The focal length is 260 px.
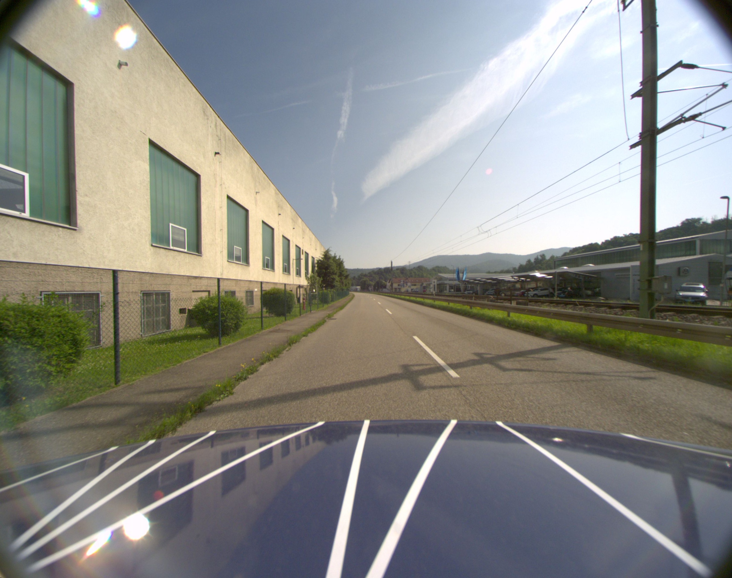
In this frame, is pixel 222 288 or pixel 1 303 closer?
pixel 1 303

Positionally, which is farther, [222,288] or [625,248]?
[625,248]

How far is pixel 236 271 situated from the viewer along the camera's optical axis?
53.1 ft

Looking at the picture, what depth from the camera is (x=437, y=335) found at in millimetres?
8906

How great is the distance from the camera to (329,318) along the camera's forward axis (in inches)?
583

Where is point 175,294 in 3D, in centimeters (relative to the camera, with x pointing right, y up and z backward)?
(-801, -12, -1075)

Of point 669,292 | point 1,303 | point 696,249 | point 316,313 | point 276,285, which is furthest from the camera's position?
point 696,249

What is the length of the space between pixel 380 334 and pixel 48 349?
777cm

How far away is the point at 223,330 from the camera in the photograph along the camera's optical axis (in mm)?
8091

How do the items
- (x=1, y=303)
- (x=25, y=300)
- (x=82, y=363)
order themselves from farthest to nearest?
1. (x=25, y=300)
2. (x=1, y=303)
3. (x=82, y=363)

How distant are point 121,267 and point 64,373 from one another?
6165 millimetres

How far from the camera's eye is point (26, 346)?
131 inches

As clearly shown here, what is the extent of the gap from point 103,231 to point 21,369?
642cm

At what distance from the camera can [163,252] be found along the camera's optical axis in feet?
33.4

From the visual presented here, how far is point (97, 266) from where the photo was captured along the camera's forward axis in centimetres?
758

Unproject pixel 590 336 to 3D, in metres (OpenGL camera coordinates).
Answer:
(5.93, -1.18, -6.84)

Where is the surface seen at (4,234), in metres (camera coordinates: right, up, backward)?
(-7.88, 1.25, -5.58)

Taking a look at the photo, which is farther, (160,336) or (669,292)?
(160,336)

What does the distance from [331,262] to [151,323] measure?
115 feet

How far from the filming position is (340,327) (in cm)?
1188

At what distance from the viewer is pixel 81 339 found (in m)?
3.89

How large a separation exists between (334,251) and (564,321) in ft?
129

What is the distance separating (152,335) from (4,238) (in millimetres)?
4919
